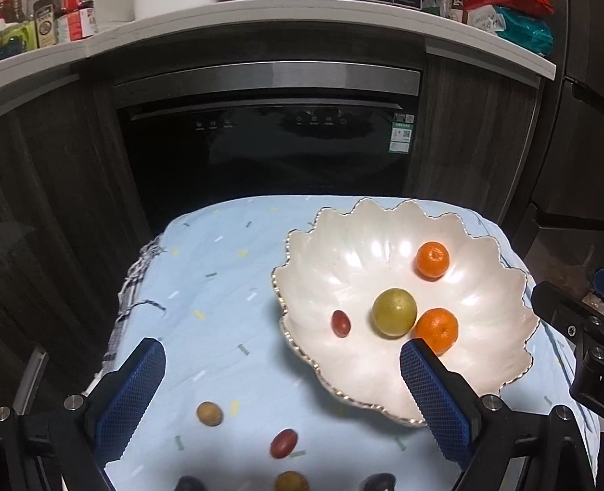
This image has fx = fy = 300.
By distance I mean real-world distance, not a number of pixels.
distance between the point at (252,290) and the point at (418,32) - 0.483 metres
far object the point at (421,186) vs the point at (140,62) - the point at (421,186)
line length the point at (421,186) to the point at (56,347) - 0.769 metres
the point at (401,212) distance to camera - 0.374 metres
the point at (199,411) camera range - 0.212 metres
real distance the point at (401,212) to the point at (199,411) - 0.327 metres
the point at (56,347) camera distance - 0.335 metres
